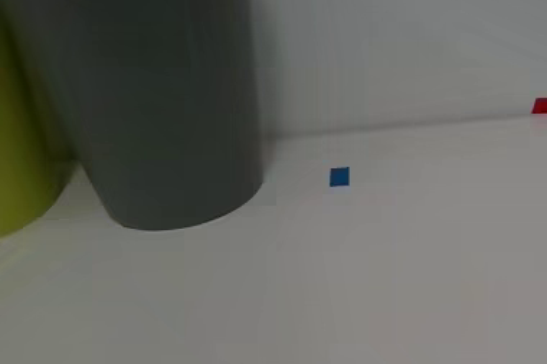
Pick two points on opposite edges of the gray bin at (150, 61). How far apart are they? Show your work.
Physical size ≈ 16.4 cm
Edges: (44, 83), (252, 67)
Apparent size = √((252 - 44)² + (83 - 67)²) = 209 px
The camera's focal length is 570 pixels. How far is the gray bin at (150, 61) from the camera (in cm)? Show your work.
Depth = focal length × physical size / apparent size = 570 × 16.4 / 209 = 44.7 cm
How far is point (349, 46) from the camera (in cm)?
59.4
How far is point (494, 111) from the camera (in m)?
0.643
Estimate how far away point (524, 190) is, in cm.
50.8
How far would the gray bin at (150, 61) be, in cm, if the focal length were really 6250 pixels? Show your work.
Depth = focal length × physical size / apparent size = 6250 × 16.4 / 209 = 490.4 cm
